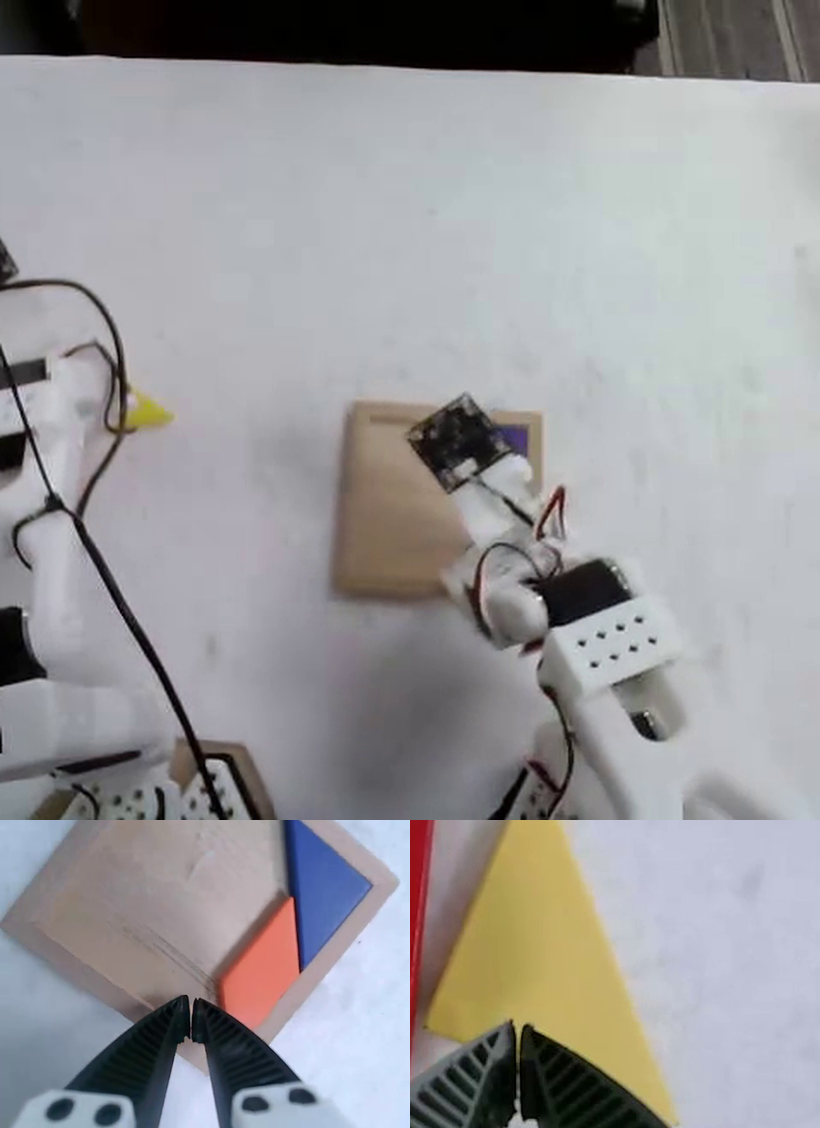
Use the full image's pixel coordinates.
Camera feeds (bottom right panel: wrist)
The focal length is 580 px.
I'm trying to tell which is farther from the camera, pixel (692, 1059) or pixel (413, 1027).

Pixel (692, 1059)

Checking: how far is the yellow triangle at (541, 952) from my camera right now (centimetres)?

About 12.8 cm

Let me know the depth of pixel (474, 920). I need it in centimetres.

About 12.3 cm

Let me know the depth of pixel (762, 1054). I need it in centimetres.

About 15.4 cm

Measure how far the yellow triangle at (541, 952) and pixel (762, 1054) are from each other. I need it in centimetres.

About 6.3 cm

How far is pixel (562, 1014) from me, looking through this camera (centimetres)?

About 13.2 cm

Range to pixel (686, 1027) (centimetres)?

About 14.8 cm

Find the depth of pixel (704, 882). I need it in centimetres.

About 14.3 cm

